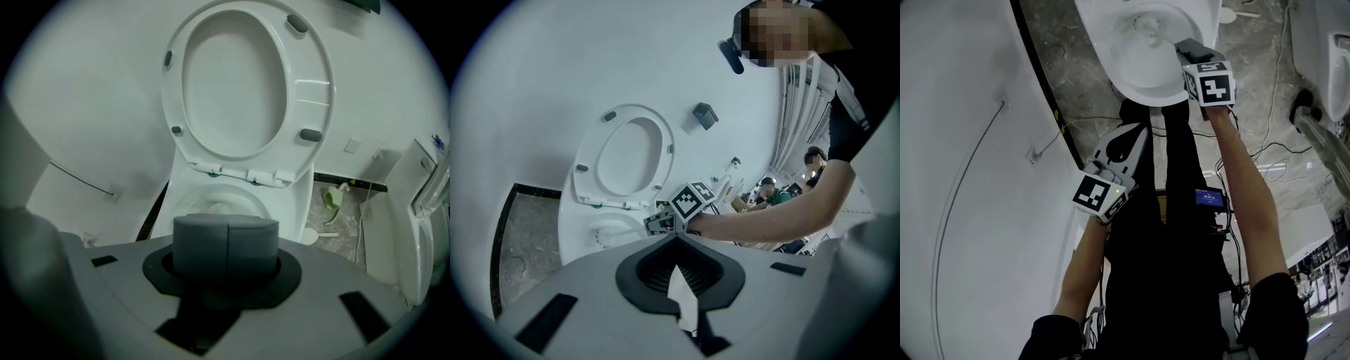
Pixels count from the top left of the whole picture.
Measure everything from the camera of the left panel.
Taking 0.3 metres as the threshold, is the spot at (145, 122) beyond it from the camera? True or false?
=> True
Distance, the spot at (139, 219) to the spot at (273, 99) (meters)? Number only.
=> 0.940
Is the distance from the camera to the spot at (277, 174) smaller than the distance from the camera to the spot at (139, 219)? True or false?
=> True
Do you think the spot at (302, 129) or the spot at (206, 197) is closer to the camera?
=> spot at (302, 129)
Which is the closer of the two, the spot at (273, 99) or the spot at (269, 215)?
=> spot at (273, 99)
